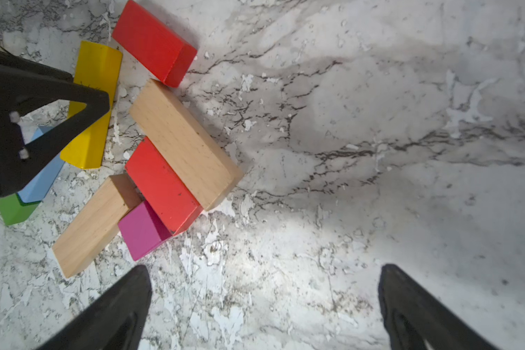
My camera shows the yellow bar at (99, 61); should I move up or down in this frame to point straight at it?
Up

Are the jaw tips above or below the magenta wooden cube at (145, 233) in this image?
Below

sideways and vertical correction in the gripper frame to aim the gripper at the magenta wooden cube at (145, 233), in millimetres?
79 millimeters left, then 35 millimeters down

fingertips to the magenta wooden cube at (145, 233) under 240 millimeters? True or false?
True

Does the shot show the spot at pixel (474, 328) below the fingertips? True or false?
True

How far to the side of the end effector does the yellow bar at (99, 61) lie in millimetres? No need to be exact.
122 millimeters left

